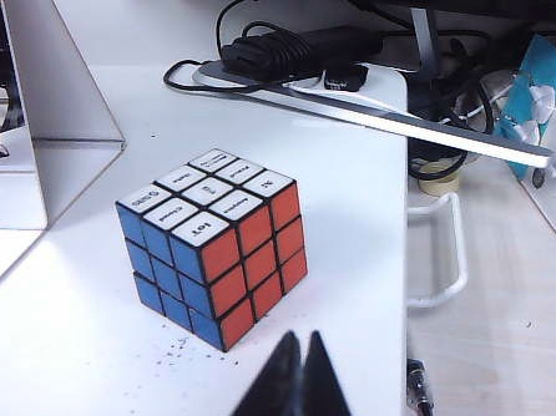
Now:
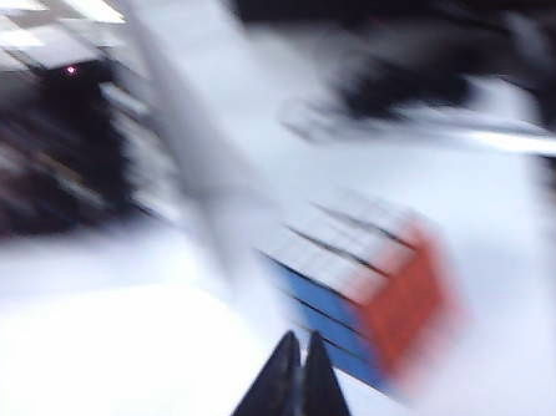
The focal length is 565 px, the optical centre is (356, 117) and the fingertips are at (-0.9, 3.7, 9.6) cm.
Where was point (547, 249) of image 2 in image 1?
[401, 225]
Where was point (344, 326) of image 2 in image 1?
[188, 279]
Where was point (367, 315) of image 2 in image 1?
[214, 269]
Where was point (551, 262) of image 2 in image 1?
[403, 238]
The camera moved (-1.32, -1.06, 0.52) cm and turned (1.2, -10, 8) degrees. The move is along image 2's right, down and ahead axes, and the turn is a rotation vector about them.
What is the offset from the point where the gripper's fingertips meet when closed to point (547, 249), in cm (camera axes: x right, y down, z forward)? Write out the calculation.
In image 1: (401, 225)
Lens distortion: small
Corrected for the turn = (401, 225) rotated by (-1.2, 10, -8) degrees = (519, 226)
Parallax in x = 519 − 547 = -28 px
Pixels from centre = 519 − 356 = 163 px
Depth = (focal length × move right − pixels from centre × move ahead) ÷ parallax = (565 × (-1.32) − 163 × 0.52) ÷ (-28) = (-745.8 − 84.76) ÷ (-28) = -830.56 ÷ (-28) = 29.7 cm
Right of the camera = (x − centre x) × depth ÷ focal length = (547 − 356) × 29.7 ÷ 565 = 10.0 cm
Down from the camera = (y − centre y) × depth ÷ focal length = (249 − 117) × 29.7 ÷ 565 = 6.9 cm
Offset = (right, down, depth) − fingertips = (10.0, 6.9, 29.7) − (-0.9, 3.7, 9.6) = (10.9, 3.2, 20.1) cm
Between the fingers? no
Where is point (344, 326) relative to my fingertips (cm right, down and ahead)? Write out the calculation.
In image 1: (188, 279)
Lens distortion: small
Corrected for the turn = (188, 279) rotated by (-1.2, 10, -8) degrees = (314, 301)
Parallax in x = 314 − 344 = -30 px
Pixels from centre = 314 − 356 = -42 px
Depth = (focal length × move right − pixels from centre × move ahead) ÷ parallax = (565 × (-1.32) − (-42) × 0.52) ÷ (-30) = (-745.8 − (-21.84)) ÷ (-30) = -723.96 ÷ (-30) = 24.1 cm
Right of the camera = (x − centre x) × depth ÷ focal length = (344 − 356) × 24.1 ÷ 565 = -0.5 cm
Down from the camera = (y − centre y) × depth ÷ focal length = (326 − 117) × 24.1 ÷ 565 = 8.9 cm
Offset = (right, down, depth) − fingertips = (-0.5, 8.9, 24.1) − (-0.9, 3.7, 9.6) = (0.4, 5.2, 14.5) cm
Between the fingers? no
